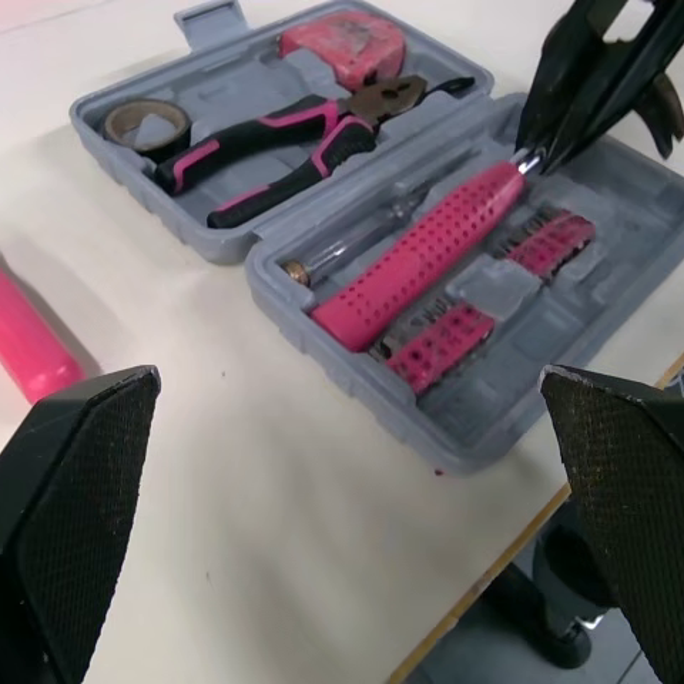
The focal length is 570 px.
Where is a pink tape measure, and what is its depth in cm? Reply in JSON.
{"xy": [342, 34], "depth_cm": 31.7}
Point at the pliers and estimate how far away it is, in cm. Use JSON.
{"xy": [272, 143], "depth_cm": 27.5}
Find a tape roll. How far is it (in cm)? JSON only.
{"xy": [140, 120], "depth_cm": 28.2}
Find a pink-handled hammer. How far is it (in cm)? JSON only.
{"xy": [421, 257], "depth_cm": 22.5}
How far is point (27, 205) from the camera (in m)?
0.255
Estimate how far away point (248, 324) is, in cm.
22.5
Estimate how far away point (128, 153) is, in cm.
25.8
